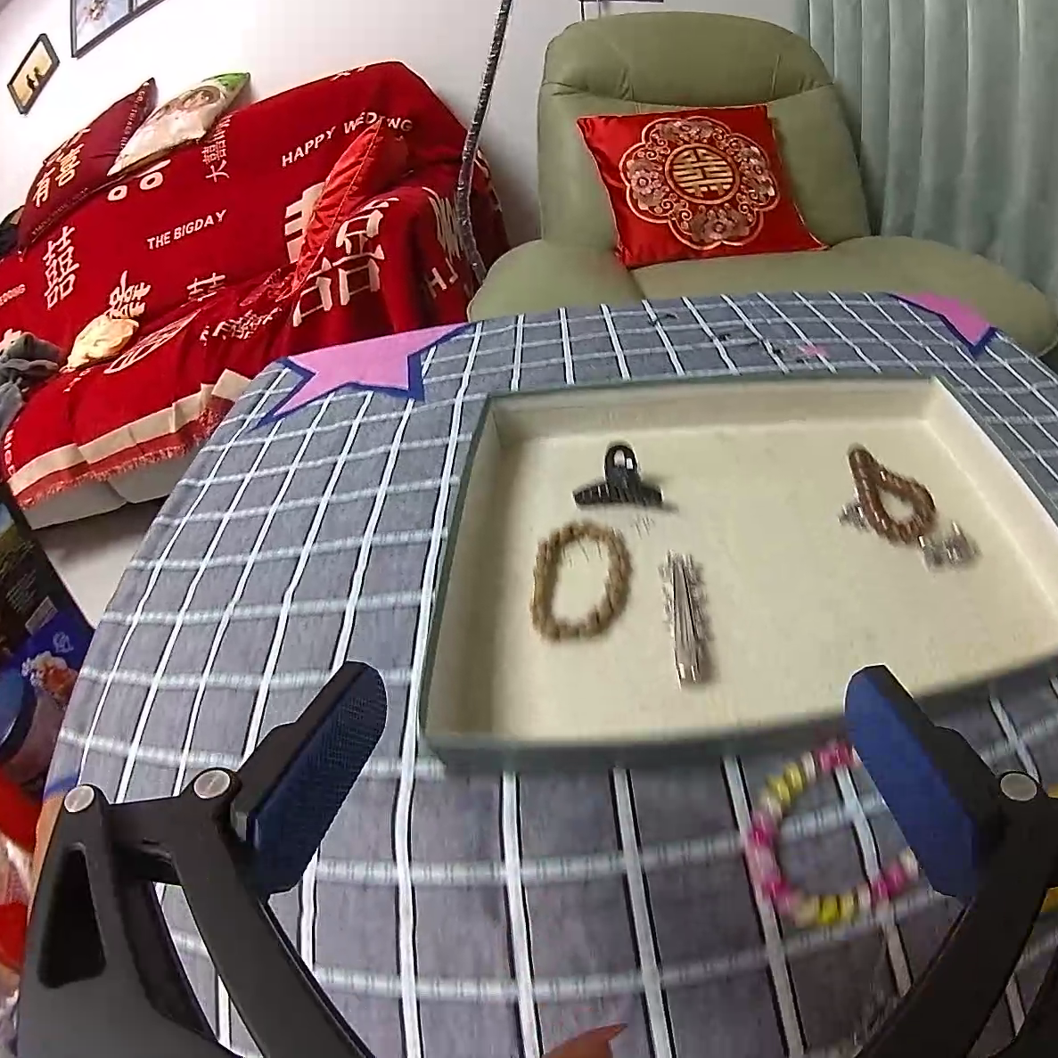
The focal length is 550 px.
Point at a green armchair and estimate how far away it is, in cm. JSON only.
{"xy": [643, 61], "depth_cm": 94.4}
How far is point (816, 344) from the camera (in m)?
0.417
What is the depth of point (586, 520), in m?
0.272
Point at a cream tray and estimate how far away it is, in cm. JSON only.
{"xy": [811, 601], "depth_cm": 22.6}
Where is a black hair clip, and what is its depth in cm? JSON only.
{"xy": [623, 488], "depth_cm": 27.0}
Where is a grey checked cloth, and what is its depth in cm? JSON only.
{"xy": [464, 914], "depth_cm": 14.0}
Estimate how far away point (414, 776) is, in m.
0.178
